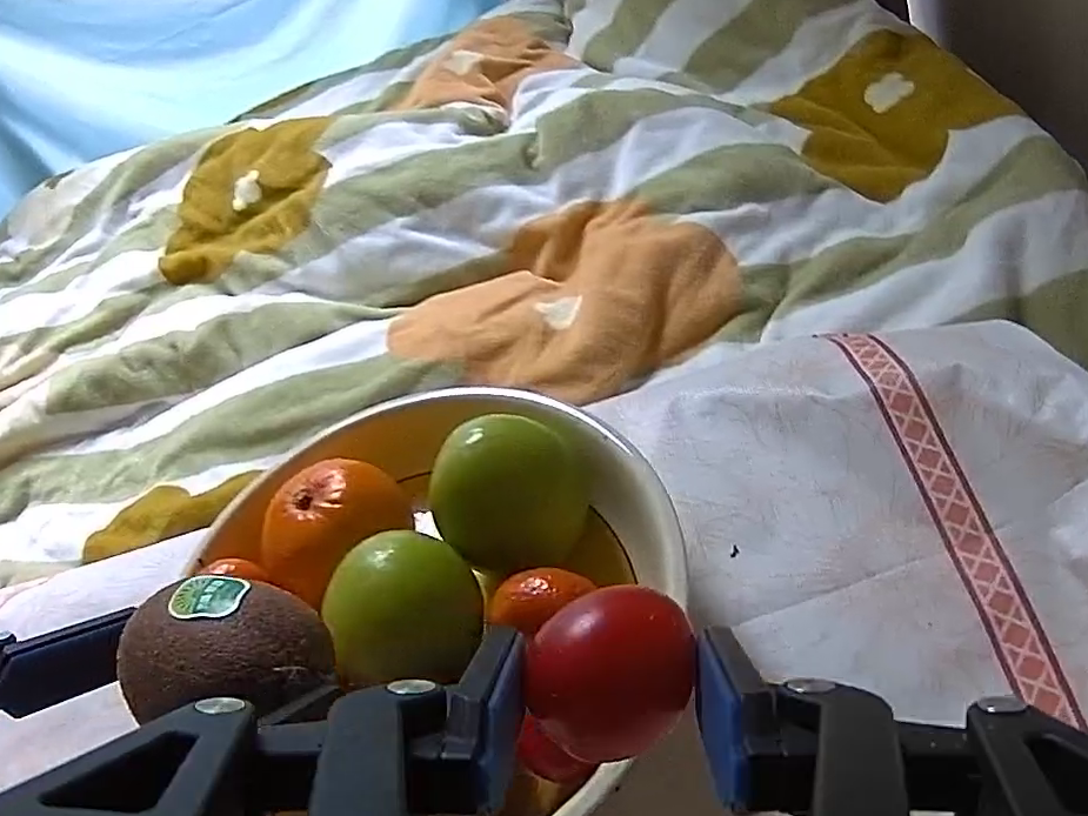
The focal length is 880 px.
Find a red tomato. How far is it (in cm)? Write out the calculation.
Location: (613, 664)
Opposite edges: (543, 726), (684, 614)
Size in pixels = √((684 - 543)² + (726 - 614)²) = 180 px
Real size ≈ 2.8 cm
Distance = focal length · real size / size in pixels = 880 · 2.8 / 180 = 13.7 cm
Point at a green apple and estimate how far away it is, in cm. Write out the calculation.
Location: (508, 489)
Opposite edges: (428, 493), (587, 493)
Size in pixels = 587 - 428 = 159 px
Real size ≈ 5.3 cm
Distance = focal length · real size / size in pixels = 880 · 5.3 / 159 = 29.3 cm
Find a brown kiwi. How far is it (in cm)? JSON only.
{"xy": [208, 633], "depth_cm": 18.7}
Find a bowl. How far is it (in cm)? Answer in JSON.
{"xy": [633, 542], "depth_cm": 29.3}
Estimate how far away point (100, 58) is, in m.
1.263
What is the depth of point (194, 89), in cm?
134.0
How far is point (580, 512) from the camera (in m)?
0.293
